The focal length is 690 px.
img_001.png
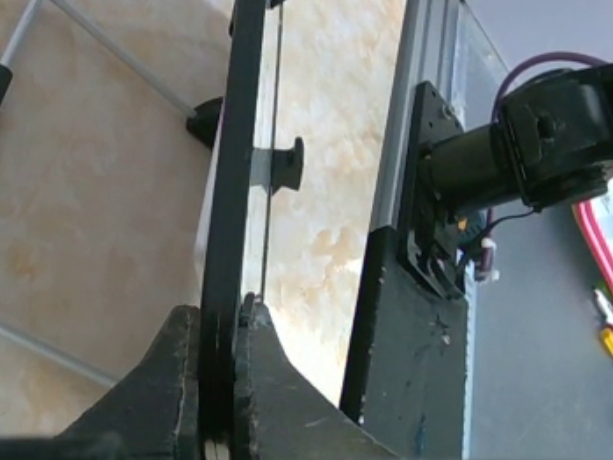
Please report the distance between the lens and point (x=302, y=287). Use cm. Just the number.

39.8

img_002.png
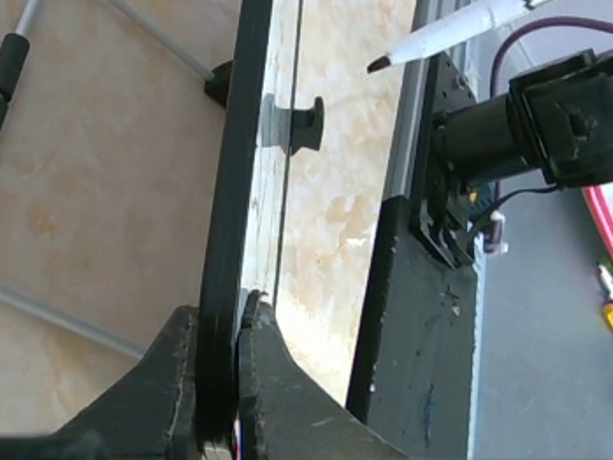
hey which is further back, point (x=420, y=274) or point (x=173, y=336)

point (x=420, y=274)

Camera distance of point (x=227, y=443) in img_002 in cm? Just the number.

11.2

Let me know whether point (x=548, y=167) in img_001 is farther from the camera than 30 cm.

yes

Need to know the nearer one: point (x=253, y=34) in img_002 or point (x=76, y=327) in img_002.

point (x=253, y=34) in img_002

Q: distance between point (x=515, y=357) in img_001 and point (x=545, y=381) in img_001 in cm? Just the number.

6.5

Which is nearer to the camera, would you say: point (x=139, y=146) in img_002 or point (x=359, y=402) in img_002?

point (x=139, y=146) in img_002

